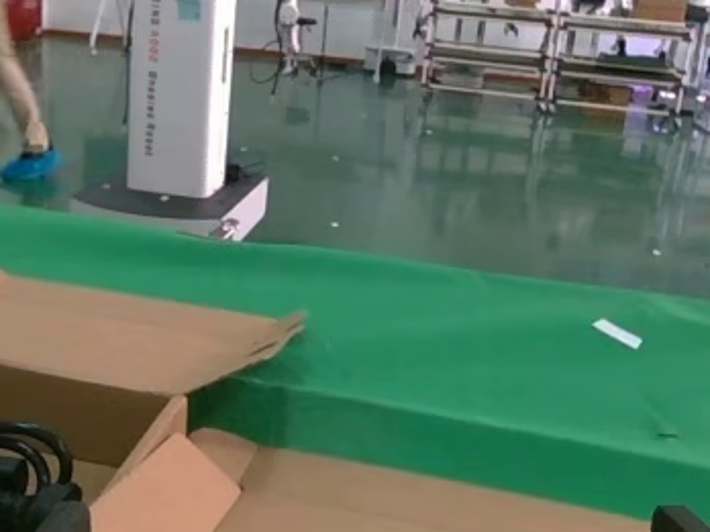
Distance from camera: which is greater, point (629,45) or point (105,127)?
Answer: point (629,45)
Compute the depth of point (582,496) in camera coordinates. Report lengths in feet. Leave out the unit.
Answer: 1.6
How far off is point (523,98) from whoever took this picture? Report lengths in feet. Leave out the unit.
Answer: 19.7
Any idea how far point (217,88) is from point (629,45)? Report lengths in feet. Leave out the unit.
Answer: 13.8
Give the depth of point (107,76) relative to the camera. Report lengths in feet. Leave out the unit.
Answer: 18.9
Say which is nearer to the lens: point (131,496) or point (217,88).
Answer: point (131,496)
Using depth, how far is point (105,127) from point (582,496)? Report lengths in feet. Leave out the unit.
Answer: 14.7
